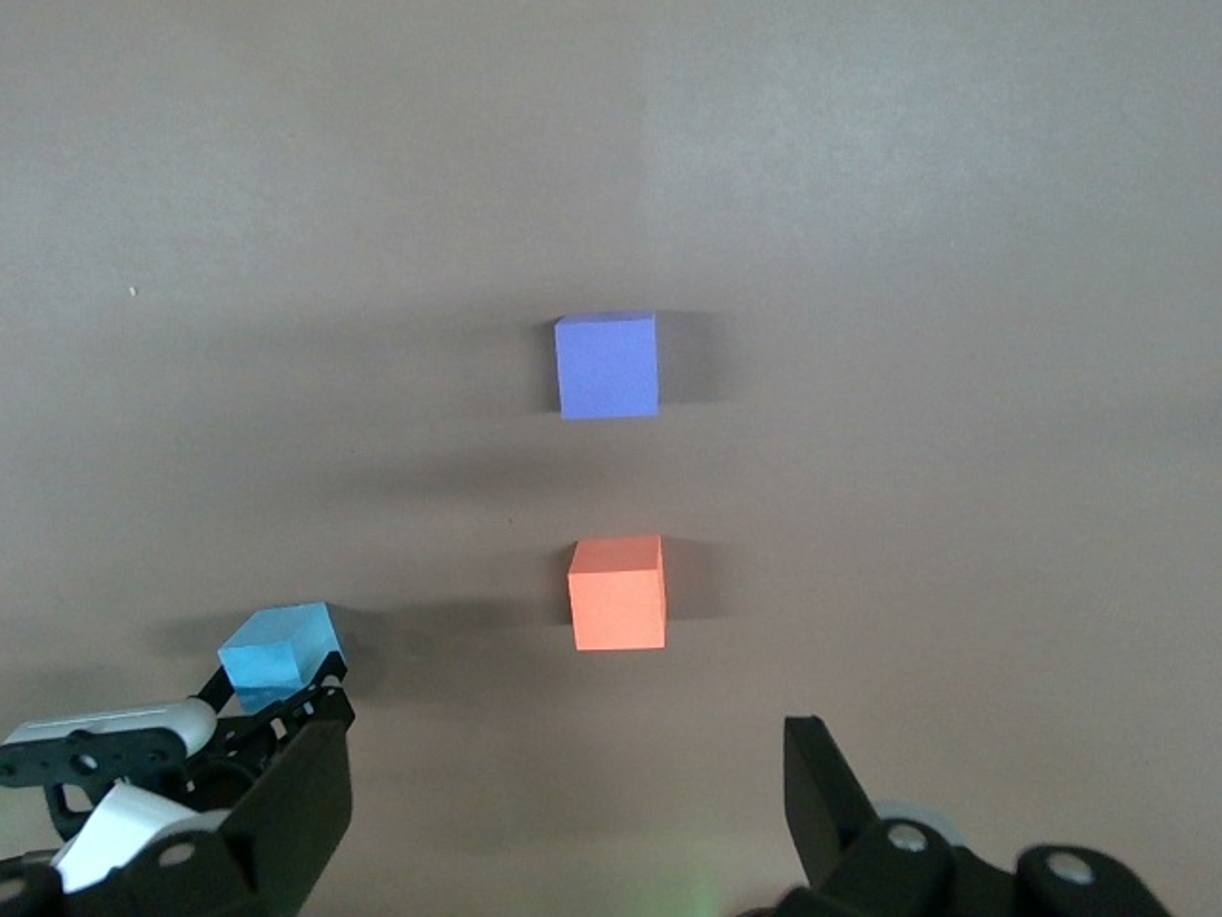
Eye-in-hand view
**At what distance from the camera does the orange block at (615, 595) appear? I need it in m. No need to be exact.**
0.51 m

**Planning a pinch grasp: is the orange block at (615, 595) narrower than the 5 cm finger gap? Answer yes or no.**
no

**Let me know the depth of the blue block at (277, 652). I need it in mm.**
534 mm

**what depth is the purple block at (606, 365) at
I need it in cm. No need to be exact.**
46 cm

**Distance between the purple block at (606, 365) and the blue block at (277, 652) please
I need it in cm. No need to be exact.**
32 cm

